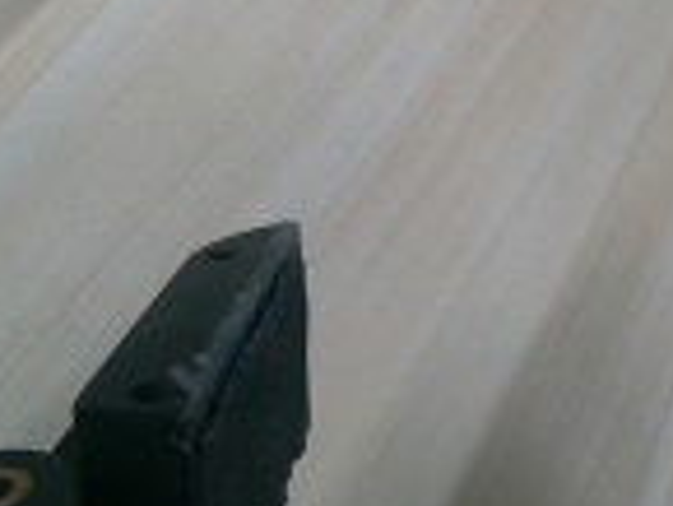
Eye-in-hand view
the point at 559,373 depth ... 14.2 cm.
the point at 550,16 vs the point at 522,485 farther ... The point at 550,16.
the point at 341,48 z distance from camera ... 16.2 cm.
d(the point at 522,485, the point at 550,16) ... 7.9 cm.
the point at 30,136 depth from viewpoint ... 15.3 cm.
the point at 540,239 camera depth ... 15.0 cm.
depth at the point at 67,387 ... 13.8 cm.
